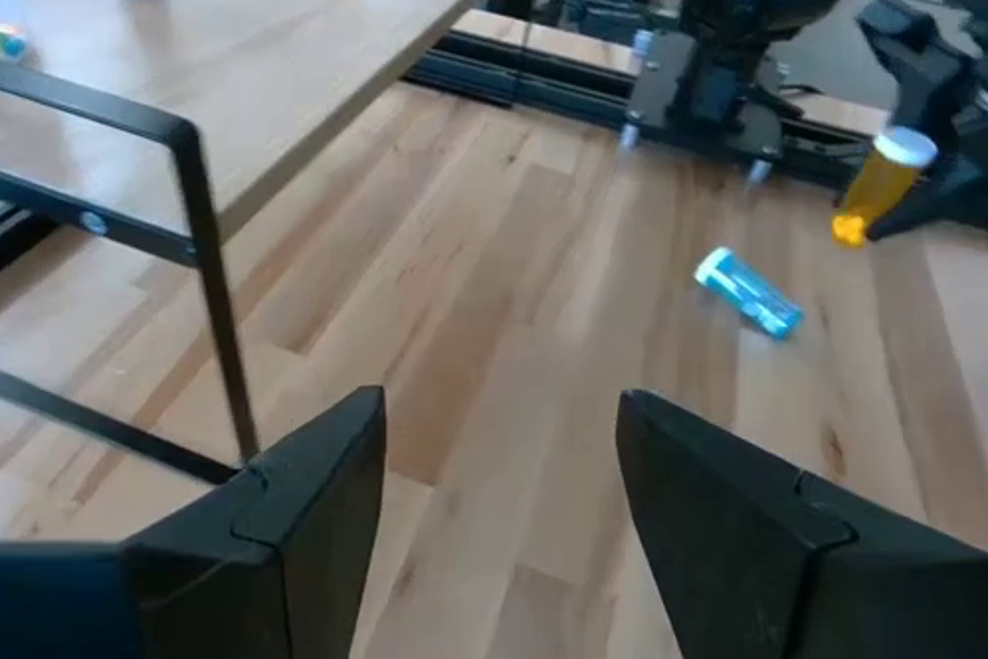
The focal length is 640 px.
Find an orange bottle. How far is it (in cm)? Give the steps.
Position in the image: (880, 183)
Opposite edges: (859, 171), (898, 201)
Apparent span = sqrt((898 - 859)^2 + (201 - 171)^2) = 49 px
Actual span: about 2.3 cm
Depth = focal length * actual span / apparent span = 640 * 2.3 / 49 = 30.0 cm
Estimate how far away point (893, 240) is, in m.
0.474
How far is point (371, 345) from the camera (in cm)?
34.8
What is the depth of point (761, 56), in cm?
48.7
